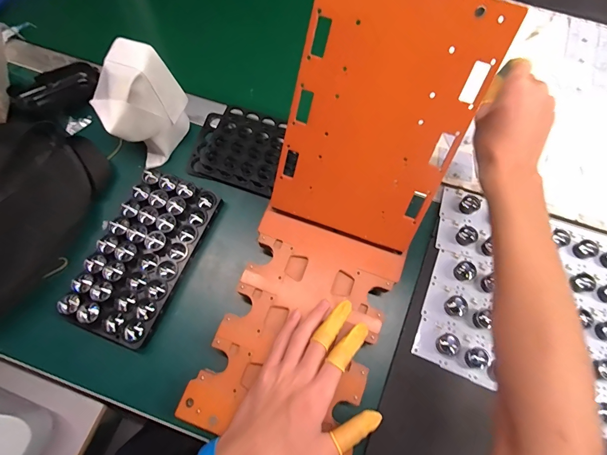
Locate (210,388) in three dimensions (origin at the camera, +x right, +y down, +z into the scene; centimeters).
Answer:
(-9.1, 15.8, 33.0)

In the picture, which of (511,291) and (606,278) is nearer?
(511,291)

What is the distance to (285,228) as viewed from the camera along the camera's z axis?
15.30 inches

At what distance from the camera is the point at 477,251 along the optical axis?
0.410 metres

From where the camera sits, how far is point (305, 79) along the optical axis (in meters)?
0.311

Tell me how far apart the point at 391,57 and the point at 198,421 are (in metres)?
0.376

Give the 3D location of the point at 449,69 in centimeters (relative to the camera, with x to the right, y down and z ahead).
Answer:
(12.2, -13.3, 28.1)

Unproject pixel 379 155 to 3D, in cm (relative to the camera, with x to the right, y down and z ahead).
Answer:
(7.4, -7.0, 32.9)

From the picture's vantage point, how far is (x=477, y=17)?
0.850 ft

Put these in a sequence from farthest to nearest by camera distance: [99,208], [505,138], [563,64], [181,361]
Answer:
[563,64], [99,208], [181,361], [505,138]

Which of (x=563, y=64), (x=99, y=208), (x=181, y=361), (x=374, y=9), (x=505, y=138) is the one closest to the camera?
(x=374, y=9)

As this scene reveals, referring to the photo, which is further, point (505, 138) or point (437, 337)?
point (437, 337)

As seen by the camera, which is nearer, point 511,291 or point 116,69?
point 511,291

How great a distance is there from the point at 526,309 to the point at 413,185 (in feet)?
0.469

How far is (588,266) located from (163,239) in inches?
20.01

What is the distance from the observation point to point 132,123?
0.377 meters

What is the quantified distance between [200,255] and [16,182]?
0.223 metres

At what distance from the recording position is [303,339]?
0.328 meters

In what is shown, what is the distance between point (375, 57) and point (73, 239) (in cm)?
38.4

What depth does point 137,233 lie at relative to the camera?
0.379 meters

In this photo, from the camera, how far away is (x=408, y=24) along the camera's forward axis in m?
0.272

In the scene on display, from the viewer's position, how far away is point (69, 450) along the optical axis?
51.5 centimetres

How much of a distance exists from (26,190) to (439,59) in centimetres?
46.1
